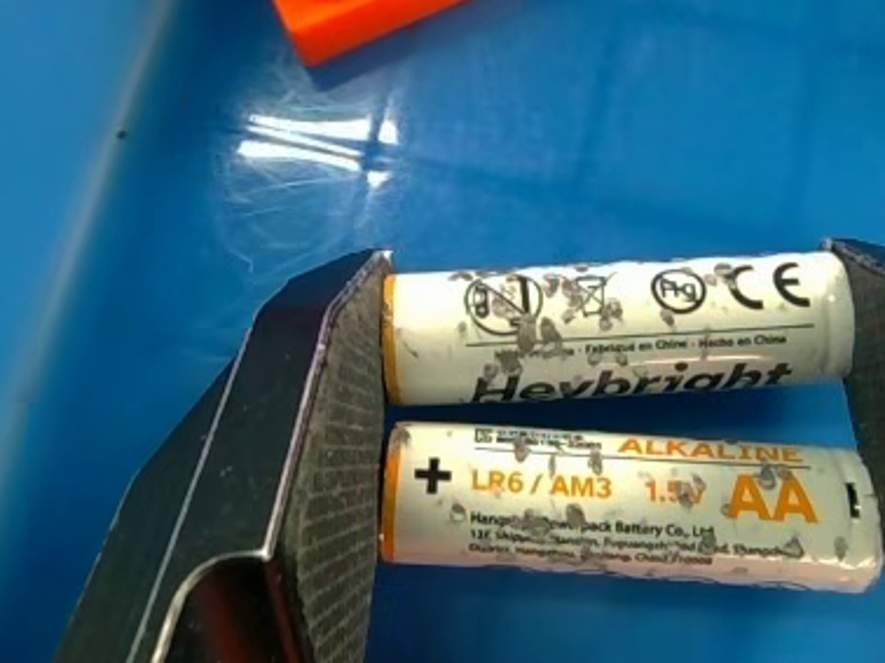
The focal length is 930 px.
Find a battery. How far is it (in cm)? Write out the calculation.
Pixel: (708, 509)
Edge pixels: (384, 490), (877, 522)
Apparent size = sqrt((877 - 384)**2 + (522 - 490)**2) = 494 px
Actual size ~ 4.9 cm
Depth = focal length * actual size / apparent size = 930 * 4.9 / 494 = 9.2 cm
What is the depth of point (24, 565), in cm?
9.4
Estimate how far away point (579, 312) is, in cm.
9.7
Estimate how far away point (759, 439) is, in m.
0.104
